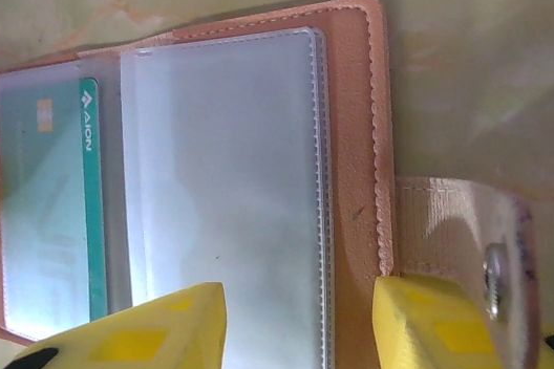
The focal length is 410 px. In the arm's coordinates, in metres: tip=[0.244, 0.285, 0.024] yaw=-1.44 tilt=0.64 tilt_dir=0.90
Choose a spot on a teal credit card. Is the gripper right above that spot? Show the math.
Teal credit card: at (51, 214)
Going straight down, the gripper lands at: (312, 289)
Error right in the image ≈ -0.092 m
Error up in the image ≈ 0.014 m
Image right, in the arm's axes = (cos(yaw), sin(yaw)) = (cos(-1.44), sin(-1.44)) = (0.130, -0.991)
Image up, in the arm's axes = (-sin(yaw), cos(yaw)) = (0.991, 0.130)
Move = error right × image right + error up × image up = -0.092 × (0.130, -0.991) + 0.014 × (0.991, 0.130) = (0.002, 0.093) m
Target = tip + move = (0.244, 0.285) + (0.002, 0.093) = (0.246, 0.378) m
Distance to move = √(0.002² + 0.093²) = 0.093 m
Lined up (within 0.02 m)? 0.093 ≥ 0.02, so no
